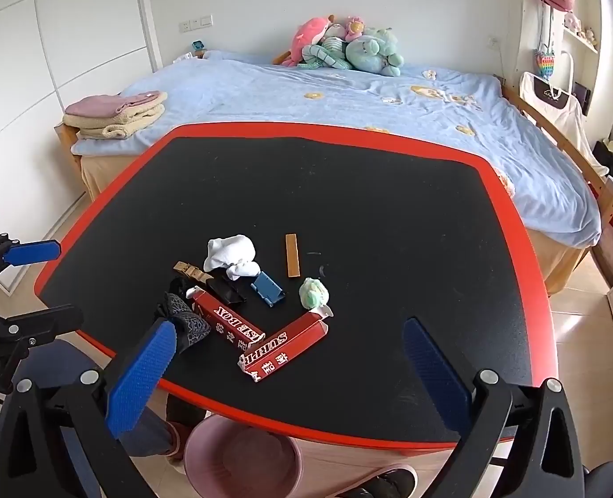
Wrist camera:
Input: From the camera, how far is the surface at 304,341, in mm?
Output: That's 227 millimetres.
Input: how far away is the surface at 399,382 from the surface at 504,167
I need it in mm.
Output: 628 millimetres
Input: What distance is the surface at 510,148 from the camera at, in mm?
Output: The surface at 510,148 sits about 662 millimetres away.
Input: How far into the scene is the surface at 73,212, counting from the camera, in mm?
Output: It's 1131 millimetres away.
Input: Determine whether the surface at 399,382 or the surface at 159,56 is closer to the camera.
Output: The surface at 399,382 is nearer.
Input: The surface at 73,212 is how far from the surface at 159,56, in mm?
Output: ~1276 millimetres
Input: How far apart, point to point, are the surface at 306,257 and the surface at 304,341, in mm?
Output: About 103 millimetres.
